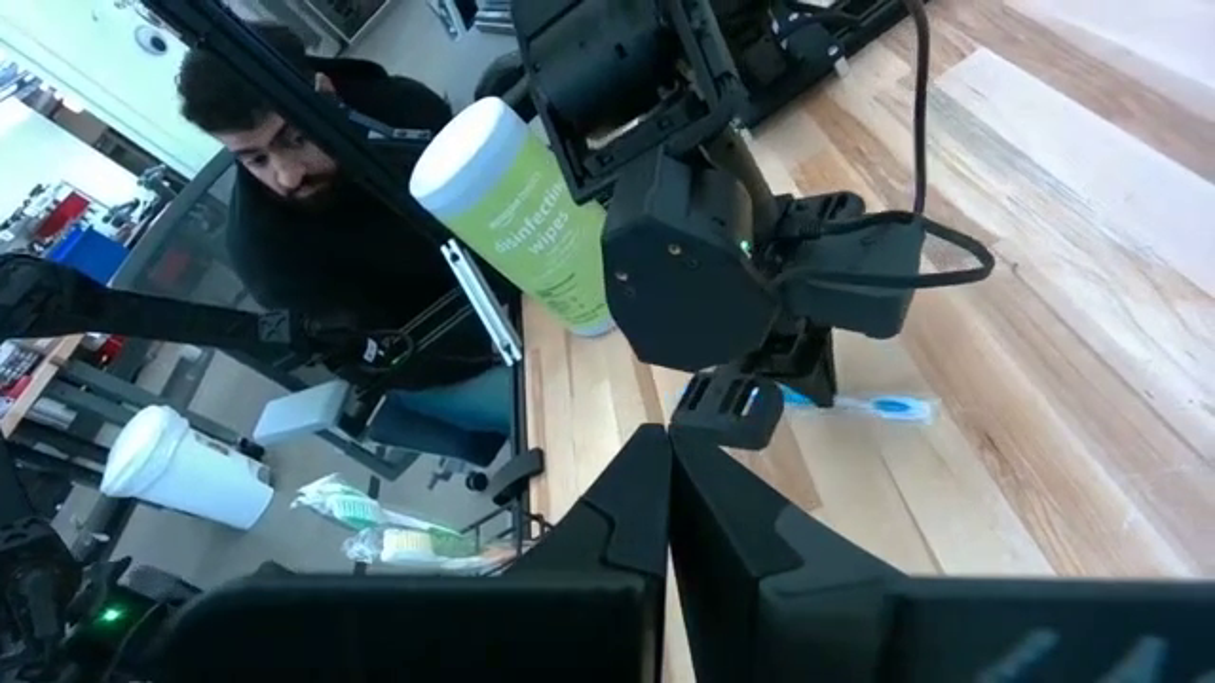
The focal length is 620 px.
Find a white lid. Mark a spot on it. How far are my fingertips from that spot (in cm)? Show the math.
Where the fingertips would meet: at (668, 449), depth ~ 10.9 cm
White lid: at (469, 152), depth ~ 46.7 cm
Ahead = object depth - fingertip depth = 46.7 - 10.9 = 35.8 cm
Right of the fingertips ~ -11.6 cm
Down from the fingertips ~ -16.4 cm
Total distance = sqrt(ahead**2 + right**2 + down**2) = sqrt(35.8**2 + (-11.6)**2 + (-16.4)**2) = 41.1 cm
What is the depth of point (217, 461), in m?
2.726
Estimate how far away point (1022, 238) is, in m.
0.383
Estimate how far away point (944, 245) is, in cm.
41.5
